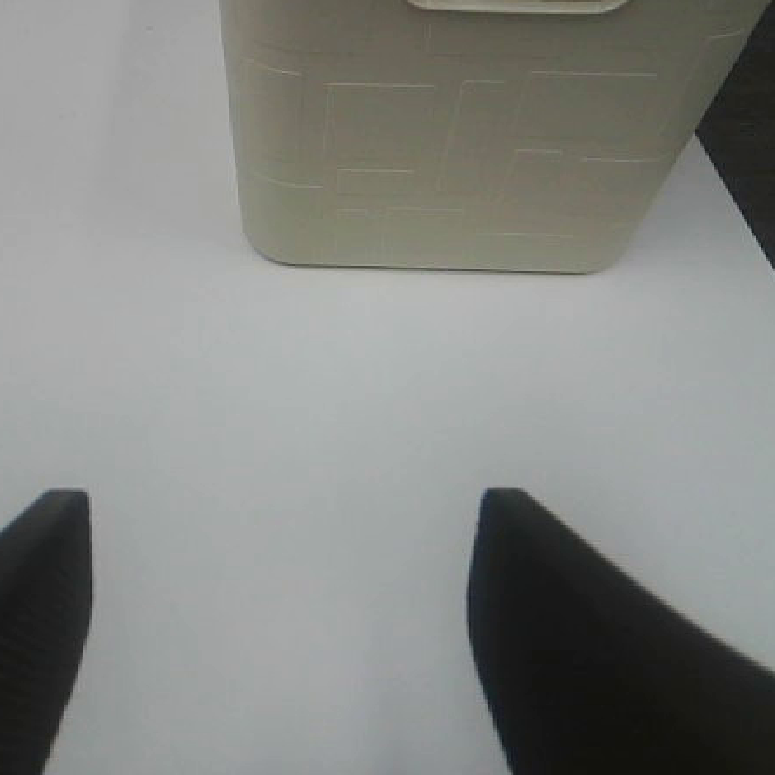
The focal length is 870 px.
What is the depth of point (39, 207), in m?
0.515
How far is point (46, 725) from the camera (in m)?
0.101
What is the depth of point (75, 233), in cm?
50.2
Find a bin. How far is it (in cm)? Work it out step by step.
Location: (452, 105)
Opposite edges: (231, 106), (706, 106)
Size in the image = 706 - 231 = 475 px
Actual size: about 21.7 cm
Depth = focal length * actual size / size in the image = 870 * 21.7 / 475 = 39.7 cm
